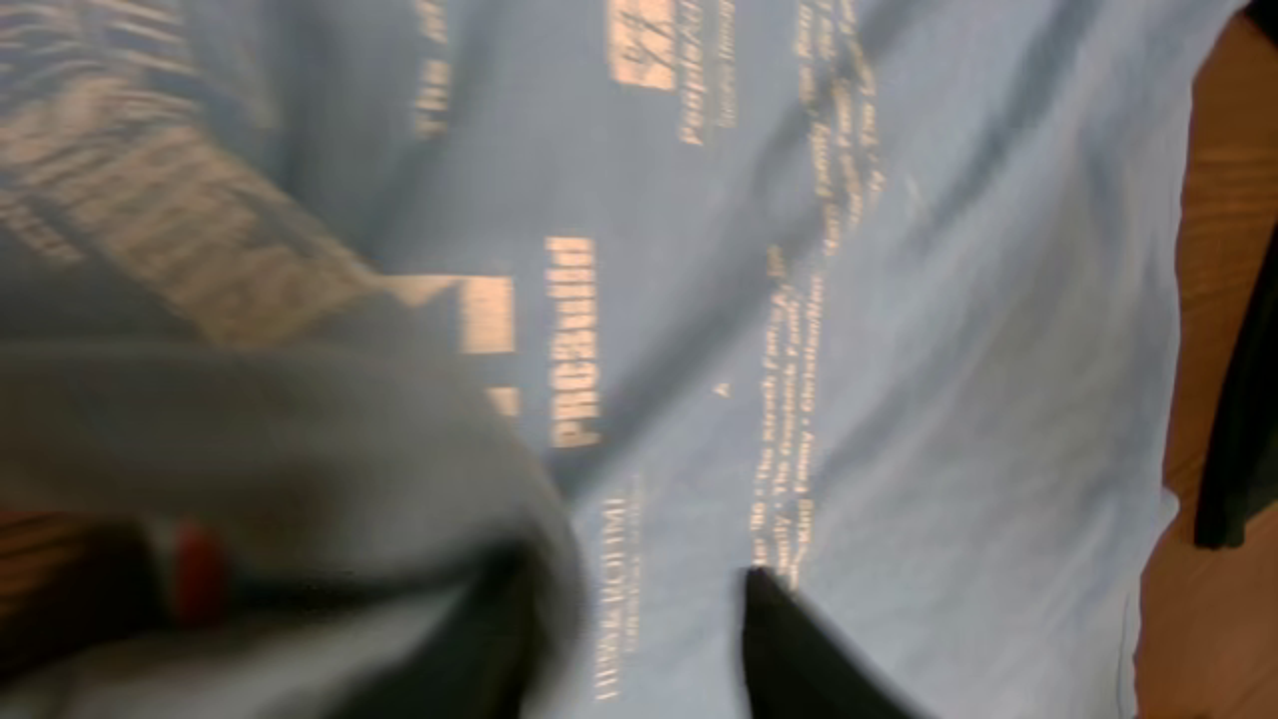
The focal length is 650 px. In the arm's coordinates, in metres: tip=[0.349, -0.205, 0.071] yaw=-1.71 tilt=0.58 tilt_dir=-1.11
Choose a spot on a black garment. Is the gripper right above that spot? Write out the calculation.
Black garment: at (1241, 472)
Going straight down, the gripper lands at: (508, 472)
Gap right in the picture ~ 0.436 m
Gap up in the picture ~ -0.065 m
Picture right, in the arm's axes = (cos(yaw), sin(yaw)) = (cos(-1.71), sin(-1.71)) = (-0.139, -0.990)
Picture up, in the arm's axes = (-sin(yaw), cos(yaw)) = (0.990, -0.139)
Move = gap right * picture right + gap up * picture up = 0.436 * (-0.139, -0.990) + (-0.065) * (0.990, -0.139) = (-0.125, -0.423) m
Target = tip + move = (0.349, -0.205) + (-0.125, -0.423) = (0.224, -0.628) m
Distance to move = sqrt((-0.125)**2 + (-0.423)**2) = 0.441 m
Lined up (within 0.02 m)? 0.441 >= 0.02, so no
